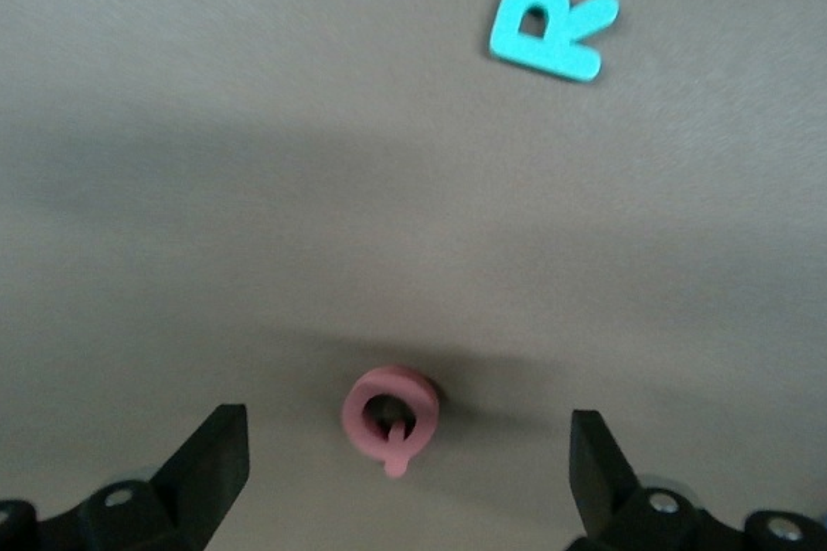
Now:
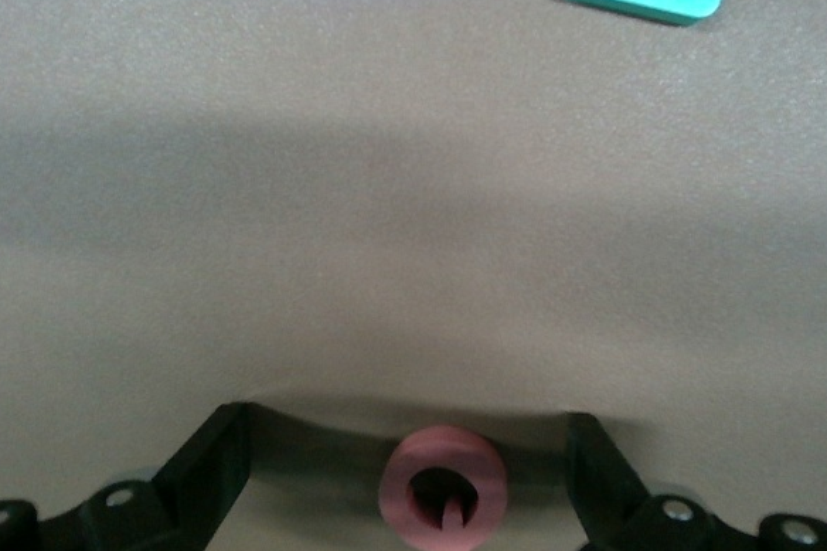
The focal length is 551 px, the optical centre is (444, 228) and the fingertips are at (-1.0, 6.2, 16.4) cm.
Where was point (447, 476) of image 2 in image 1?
[394, 402]
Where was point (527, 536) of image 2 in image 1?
[453, 449]
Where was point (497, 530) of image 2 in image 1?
[429, 444]
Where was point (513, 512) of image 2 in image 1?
[442, 429]
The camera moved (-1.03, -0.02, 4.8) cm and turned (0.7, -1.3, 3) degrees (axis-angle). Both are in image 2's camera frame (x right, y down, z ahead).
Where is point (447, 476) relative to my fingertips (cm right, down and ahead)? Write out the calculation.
In image 1: (394, 402)
Lens distortion: small
With the camera's turn undone = (394, 402) rotated by (-0.7, 1.3, -3) degrees = (416, 411)
Shift in y = 411 − 476 = -65 px
Pixels from centre = 411 − 228 = 183 px
Depth = (focal length × move down − pixels from centre × move ahead) ÷ shift = (551 × (-0.02) − 183 × 4.8) ÷ (-65) = (-11.02 − 878.4) ÷ (-65) = -889.42 ÷ (-65) = 13.7 cm
Right of the camera = (x − centre x) × depth ÷ focal length = (447 − 444) × 13.7 ÷ 551 = 0.1 cm
Down from the camera = (y − centre y) × depth ÷ focal length = (476 − 228) × 13.7 ÷ 551 = 6.2 cm
Offset = (right, down, depth) − fingertips = (0.1, 6.2, 13.7) − (-1.0, 6.2, 16.4) = (1.1, 0.0, -2.7) cm
Is that point where the fingertips would close? maybe
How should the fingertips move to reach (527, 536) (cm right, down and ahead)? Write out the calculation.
In image 1: (453, 449)
Lens distortion: small
With the camera's turn undone = (453, 449) rotated by (-0.7, 1.3, -3) degrees = (477, 456)
Shift in y = 456 − 536 = -80 px
Pixels from centre = 456 − 228 = 228 px
Depth = (focal length × move down − pixels from centre × move ahead) ÷ shift = (551 × (-0.02) − 228 × 4.8) ÷ (-80) = (-11.02 − 1094.4) ÷ (-80) = -1105.42 ÷ (-80) = 13.8 cm
Right of the camera = (x − centre x) × depth ÷ focal length = (527 − 444) × 13.8 ÷ 551 = 2.1 cm
Down from the camera = (y − centre y) × depth ÷ focal length = (536 − 228) × 13.8 ÷ 551 = 7.7 cm
Offset = (right, down, depth) − fingertips = (2.1, 7.7, 13.8) − (-1.0, 6.2, 16.4) = (3.1, 1.5, -2.6) cm
Is that point where the fingertips would close? maybe
